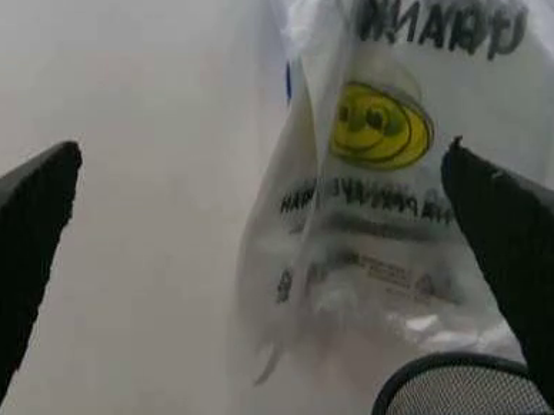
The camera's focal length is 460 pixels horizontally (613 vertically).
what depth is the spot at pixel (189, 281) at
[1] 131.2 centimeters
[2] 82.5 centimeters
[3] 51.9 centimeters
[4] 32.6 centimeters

3

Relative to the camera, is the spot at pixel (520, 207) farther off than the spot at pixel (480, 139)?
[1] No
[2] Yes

1

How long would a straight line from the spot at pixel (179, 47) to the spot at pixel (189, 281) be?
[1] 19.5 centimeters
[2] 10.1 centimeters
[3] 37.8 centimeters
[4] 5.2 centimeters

1

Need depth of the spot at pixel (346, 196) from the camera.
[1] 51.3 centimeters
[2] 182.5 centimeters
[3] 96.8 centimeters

1

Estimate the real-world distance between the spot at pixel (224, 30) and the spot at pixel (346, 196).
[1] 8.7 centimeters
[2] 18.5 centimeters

2

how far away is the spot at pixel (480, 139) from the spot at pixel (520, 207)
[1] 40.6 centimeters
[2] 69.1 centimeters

1

